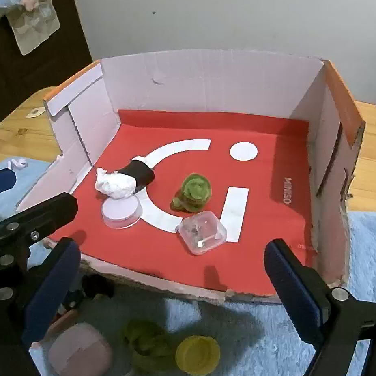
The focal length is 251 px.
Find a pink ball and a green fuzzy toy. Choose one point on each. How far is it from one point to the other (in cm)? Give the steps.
Pink ball: pixel (79, 358), depth ~ 13.4 cm
Green fuzzy toy: pixel (195, 191), depth ~ 21.7 cm
Gap across the image ~ 14.5 cm
Depth gap = 21.7 - 13.4 = 8.3 cm
Distance = sqrt(gap across the image**2 + depth gap**2) = sqrt(14.5**2 + 8.3**2) = 16.7 cm
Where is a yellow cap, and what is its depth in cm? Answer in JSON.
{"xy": [198, 355], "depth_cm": 13.4}
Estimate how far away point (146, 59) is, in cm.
28.5
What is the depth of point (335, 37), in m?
0.882
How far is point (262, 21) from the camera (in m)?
1.001
